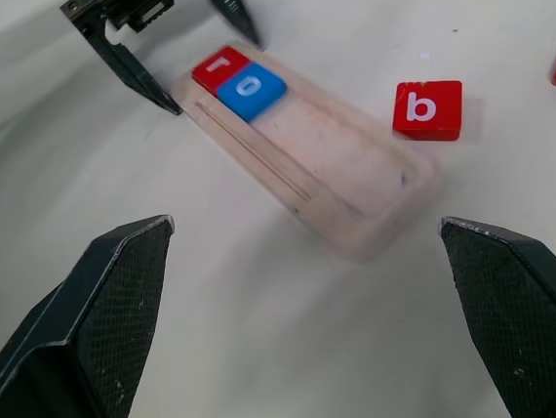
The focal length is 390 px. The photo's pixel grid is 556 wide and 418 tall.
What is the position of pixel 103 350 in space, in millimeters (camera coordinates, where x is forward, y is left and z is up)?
(63, 29, -23)

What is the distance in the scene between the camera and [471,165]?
170mm

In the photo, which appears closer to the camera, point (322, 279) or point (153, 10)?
point (322, 279)

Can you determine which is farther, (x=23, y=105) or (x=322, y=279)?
(x=23, y=105)

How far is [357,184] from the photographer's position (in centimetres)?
18.0

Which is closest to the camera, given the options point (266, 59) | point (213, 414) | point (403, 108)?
point (213, 414)

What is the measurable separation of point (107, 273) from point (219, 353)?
0.333ft

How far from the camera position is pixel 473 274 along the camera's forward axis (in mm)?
87

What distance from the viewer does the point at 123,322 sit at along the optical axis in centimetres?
7.1

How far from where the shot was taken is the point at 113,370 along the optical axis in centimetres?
6.6

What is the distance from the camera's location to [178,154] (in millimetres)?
221

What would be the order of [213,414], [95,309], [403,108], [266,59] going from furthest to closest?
[266,59], [403,108], [213,414], [95,309]

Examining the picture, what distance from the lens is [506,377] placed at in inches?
2.93

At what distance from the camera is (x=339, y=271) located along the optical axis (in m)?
0.161

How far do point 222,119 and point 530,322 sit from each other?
0.620ft

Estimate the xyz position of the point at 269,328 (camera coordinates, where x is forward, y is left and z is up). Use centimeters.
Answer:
(15.7, 0.3, -4.9)

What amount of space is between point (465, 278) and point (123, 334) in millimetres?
76

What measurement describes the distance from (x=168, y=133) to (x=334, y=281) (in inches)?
5.39

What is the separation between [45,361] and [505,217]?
162 mm

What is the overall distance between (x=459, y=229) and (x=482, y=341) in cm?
2.6

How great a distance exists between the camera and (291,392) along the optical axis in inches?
5.61

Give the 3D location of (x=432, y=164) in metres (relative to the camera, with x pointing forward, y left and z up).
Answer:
(0.175, -0.070, 0.020)

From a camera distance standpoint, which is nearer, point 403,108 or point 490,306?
point 490,306
